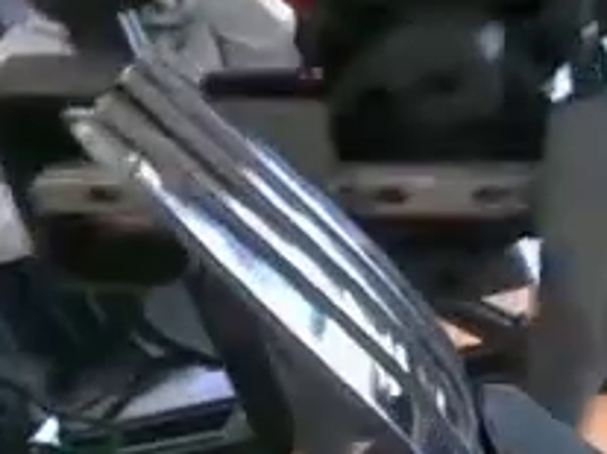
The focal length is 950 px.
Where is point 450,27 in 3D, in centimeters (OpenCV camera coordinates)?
(2.9, -3.9, 18.6)

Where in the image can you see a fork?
(300, 297)

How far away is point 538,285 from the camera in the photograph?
157 mm

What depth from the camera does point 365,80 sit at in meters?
0.19

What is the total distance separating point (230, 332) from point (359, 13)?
496 mm

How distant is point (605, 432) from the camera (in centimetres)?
57.7

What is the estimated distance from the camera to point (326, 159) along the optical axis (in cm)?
19.2

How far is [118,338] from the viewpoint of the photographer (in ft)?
5.92

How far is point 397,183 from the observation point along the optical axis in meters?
0.19

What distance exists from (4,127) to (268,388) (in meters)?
0.50

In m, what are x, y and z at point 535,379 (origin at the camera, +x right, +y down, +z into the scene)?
(0.036, 0.024, 0.145)

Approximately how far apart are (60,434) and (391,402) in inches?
30.49

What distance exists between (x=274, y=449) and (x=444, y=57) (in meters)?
0.55

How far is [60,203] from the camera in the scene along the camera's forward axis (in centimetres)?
20.6

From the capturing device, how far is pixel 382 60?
0.19 meters
